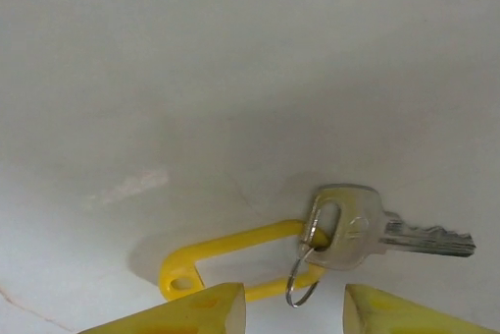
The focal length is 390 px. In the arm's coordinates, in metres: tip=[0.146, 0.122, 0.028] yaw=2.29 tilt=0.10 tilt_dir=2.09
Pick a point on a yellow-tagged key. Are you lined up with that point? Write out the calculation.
Yellow-tagged key: pixel (357, 226)
Spot straight below the gripper: (290, 254)
Gap right in the picture ~ 0.018 m
Gap up in the picture ~ 0.010 m
Picture right, in the arm's axes = (cos(yaw), sin(yaw)) = (cos(2.29), sin(2.29)) = (-0.659, 0.752)
Picture up, in the arm's axes = (-sin(yaw), cos(yaw)) = (-0.752, -0.659)
Move = gap right * picture right + gap up * picture up = 0.018 * (-0.659, 0.752) + 0.010 * (-0.752, -0.659) = (-0.019, 0.007) m
New position = tip + move = (0.146, 0.122) + (-0.019, 0.007) = (0.127, 0.129) m
Length of the move = sqrt((-0.019)**2 + 0.007**2) = 0.02025 m
Lined up (within 0.02 m)? 0.02025 >= 0.02, so no
